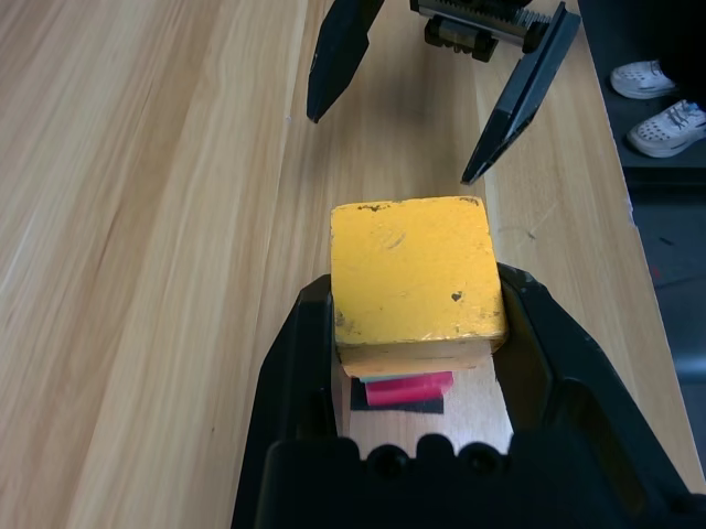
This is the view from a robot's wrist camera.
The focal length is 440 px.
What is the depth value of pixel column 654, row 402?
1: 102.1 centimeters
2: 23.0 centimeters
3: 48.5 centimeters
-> 2
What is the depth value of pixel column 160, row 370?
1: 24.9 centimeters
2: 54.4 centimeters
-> 1
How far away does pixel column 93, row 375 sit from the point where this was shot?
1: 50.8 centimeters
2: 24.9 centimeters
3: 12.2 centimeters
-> 2
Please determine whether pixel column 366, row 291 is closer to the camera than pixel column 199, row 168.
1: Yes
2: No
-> 1
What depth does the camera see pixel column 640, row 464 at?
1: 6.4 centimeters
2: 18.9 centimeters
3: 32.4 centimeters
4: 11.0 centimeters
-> 1
